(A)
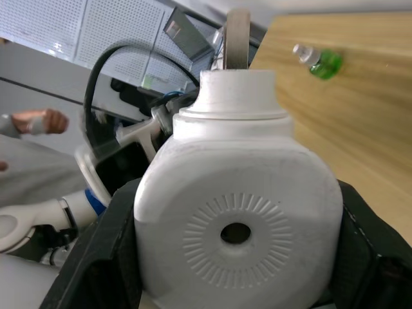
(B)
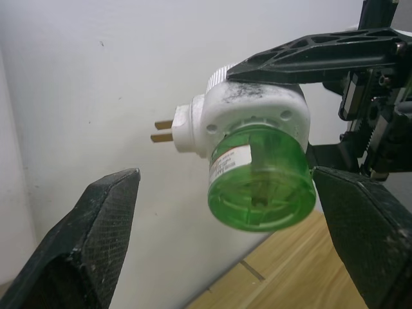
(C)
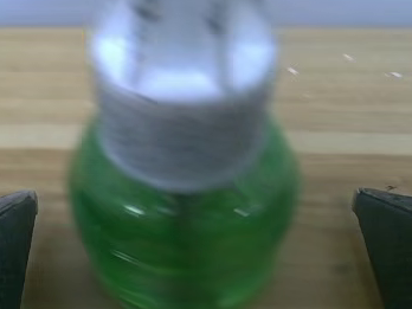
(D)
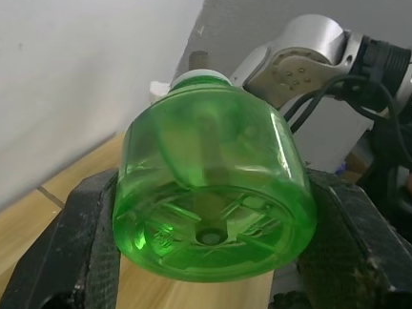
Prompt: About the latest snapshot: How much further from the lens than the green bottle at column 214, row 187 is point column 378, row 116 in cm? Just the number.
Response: 25.5

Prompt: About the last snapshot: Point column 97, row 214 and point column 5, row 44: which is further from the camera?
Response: point column 5, row 44

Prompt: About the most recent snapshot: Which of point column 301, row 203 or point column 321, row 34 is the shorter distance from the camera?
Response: point column 301, row 203

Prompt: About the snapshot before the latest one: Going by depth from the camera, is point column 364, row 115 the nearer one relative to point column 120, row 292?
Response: no

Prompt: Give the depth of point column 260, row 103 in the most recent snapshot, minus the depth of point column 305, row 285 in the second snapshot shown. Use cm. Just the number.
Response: -26.6

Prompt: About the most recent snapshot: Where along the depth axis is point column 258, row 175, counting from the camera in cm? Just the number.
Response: 7.4

